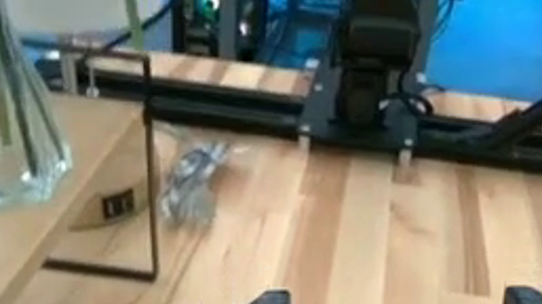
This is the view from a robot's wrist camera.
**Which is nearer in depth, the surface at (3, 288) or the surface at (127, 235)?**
The surface at (3, 288)

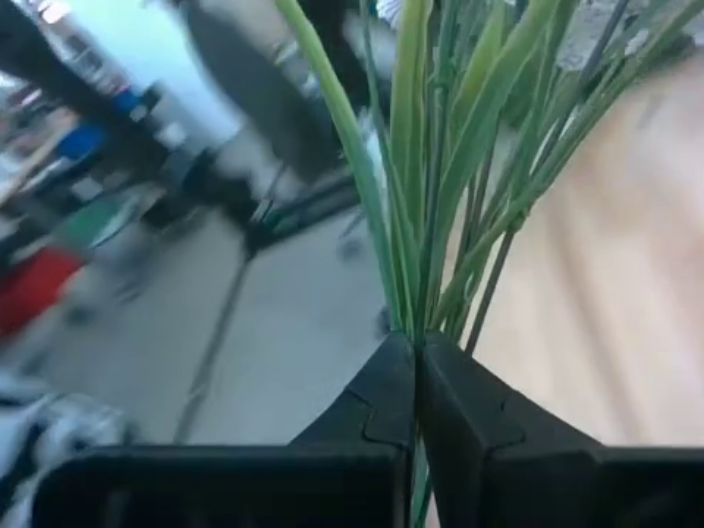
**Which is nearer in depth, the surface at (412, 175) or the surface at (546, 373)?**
The surface at (412, 175)

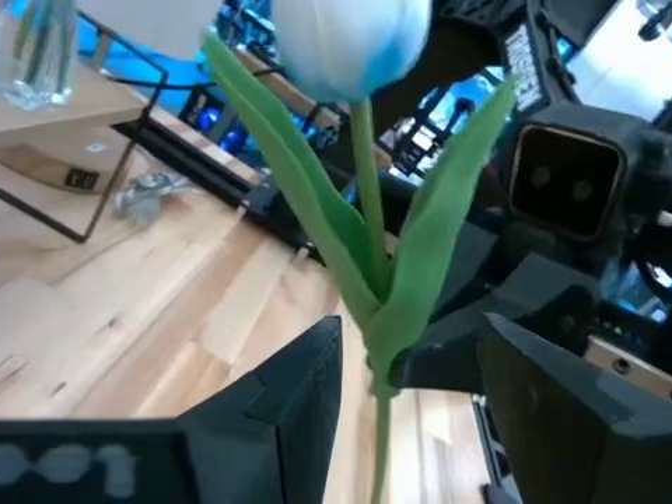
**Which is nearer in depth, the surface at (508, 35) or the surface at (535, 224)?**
The surface at (535, 224)

